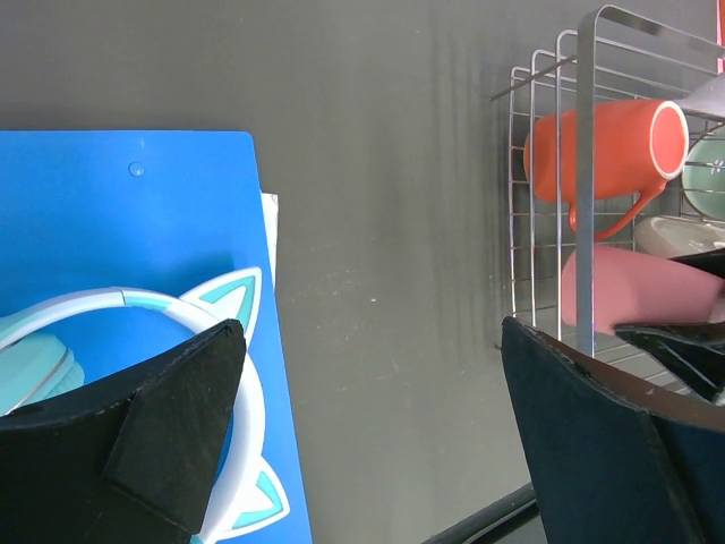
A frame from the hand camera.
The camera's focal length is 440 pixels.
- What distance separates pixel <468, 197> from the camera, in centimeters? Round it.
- Somewhere near 40 cm.
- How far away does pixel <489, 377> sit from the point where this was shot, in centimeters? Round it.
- 43 cm from the camera.
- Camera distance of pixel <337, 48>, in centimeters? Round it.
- Looks like 33 cm.
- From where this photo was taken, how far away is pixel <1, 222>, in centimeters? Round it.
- Around 23 cm.
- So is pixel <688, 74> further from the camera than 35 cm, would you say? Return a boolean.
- True
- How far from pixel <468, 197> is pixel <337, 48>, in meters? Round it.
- Looks like 0.17 m.
